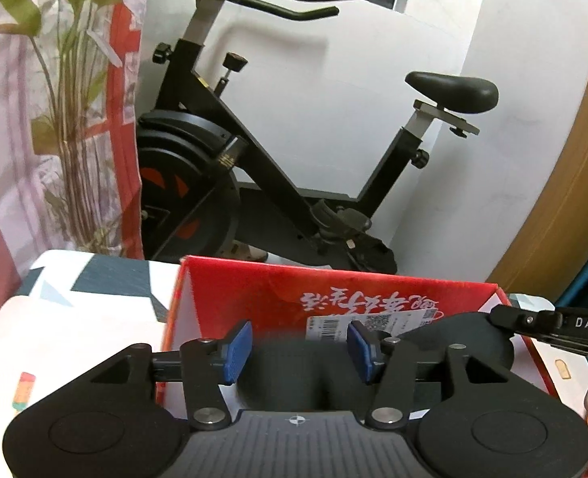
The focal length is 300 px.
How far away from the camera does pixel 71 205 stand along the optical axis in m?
0.388

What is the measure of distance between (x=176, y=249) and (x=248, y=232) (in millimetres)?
225

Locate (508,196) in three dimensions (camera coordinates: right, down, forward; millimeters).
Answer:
(550, -116, 626)

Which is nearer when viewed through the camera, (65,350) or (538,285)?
(65,350)

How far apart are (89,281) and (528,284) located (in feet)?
2.939

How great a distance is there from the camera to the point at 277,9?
0.675 meters

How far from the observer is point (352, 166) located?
1047 mm

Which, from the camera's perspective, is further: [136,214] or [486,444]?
[136,214]

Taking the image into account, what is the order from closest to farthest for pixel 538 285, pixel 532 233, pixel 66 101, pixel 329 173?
pixel 66 101, pixel 532 233, pixel 538 285, pixel 329 173

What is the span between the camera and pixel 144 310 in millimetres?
307

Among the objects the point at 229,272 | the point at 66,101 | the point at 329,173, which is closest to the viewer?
the point at 229,272

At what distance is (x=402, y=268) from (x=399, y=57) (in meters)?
0.795

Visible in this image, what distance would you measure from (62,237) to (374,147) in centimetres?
96.3

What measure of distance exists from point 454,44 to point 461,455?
1.151 metres

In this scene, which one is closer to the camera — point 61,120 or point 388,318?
point 388,318

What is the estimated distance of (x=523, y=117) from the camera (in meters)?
0.567

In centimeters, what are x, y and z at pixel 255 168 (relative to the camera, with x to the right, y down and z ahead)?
(-9.9, -18.1, 75.9)

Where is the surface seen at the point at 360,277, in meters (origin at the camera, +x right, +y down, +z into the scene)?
(0.052, 0.030, 0.232)

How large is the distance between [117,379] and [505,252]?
0.795 metres

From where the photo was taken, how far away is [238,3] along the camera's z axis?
0.662m

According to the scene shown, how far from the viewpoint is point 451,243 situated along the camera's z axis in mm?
858

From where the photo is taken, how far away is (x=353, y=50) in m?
0.813

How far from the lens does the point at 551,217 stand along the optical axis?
0.477 m
